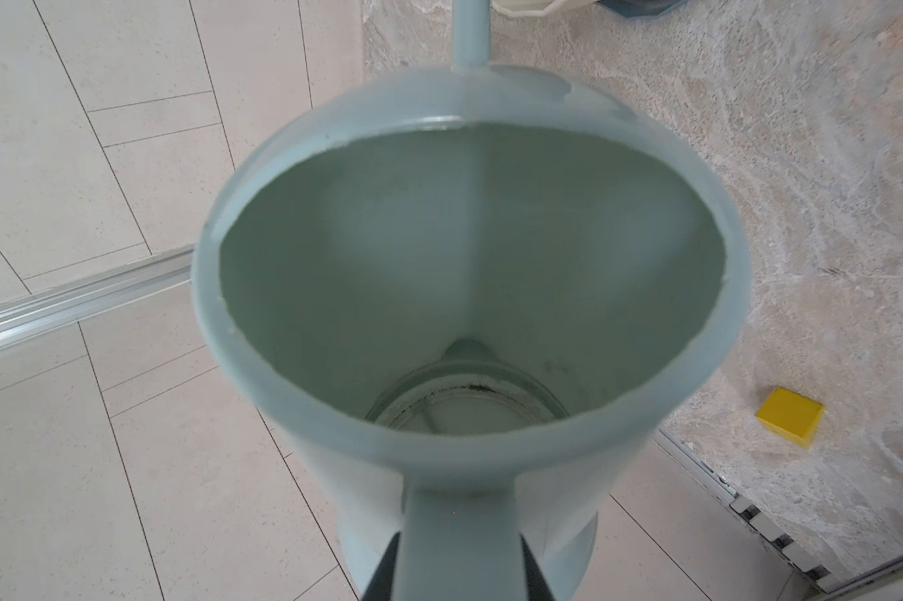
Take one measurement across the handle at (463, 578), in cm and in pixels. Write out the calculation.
True size ≈ 1.6 cm
Endpoints: (393, 578), (525, 578)
Apparent size = 525 − 393 = 132 px
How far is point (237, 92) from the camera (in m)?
0.545
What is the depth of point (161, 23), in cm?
46.5
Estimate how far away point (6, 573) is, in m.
0.362
